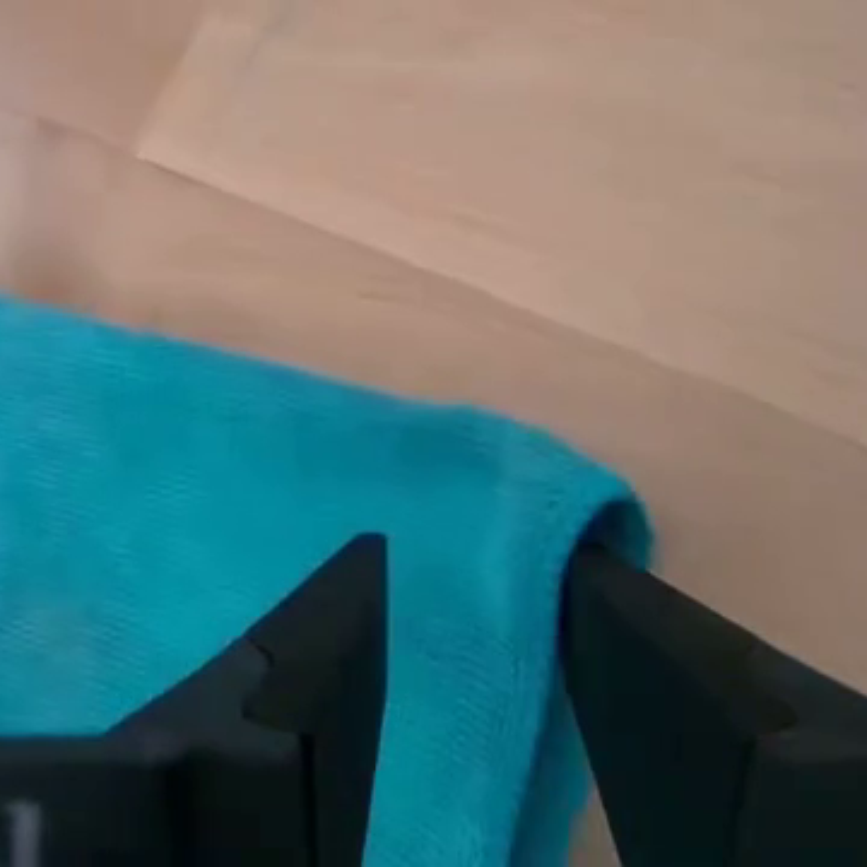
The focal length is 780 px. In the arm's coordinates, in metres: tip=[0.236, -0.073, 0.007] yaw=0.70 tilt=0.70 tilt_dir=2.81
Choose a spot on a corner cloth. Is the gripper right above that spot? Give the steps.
Corner cloth: pixel (475, 567)
Where the gripper would land: (531, 566)
Offset right in the picture ≈ -0.008 m
Offset up in the picture ≈ 0.000 m
Picture right, in the arm's axes = (cos(yaw), sin(yaw)) = (cos(0.70), sin(0.70)) = (0.765, 0.644)
Picture up, in the arm's axes = (-sin(yaw), cos(yaw)) = (-0.644, 0.765)
Move = offset right × picture right + offset up × picture up = -0.008 × (0.765, 0.644) + 0.000 × (-0.644, 0.765) = (-0.006, -0.005) m
Goal = tip + move = (0.236, -0.073) + (-0.006, -0.005) = (0.230, -0.078) m
Length of the move = √((-0.006)² + (-0.005)²) = 0.008 m
Lined up (within 0.02 m)? 0.008 < 0.02, so yes
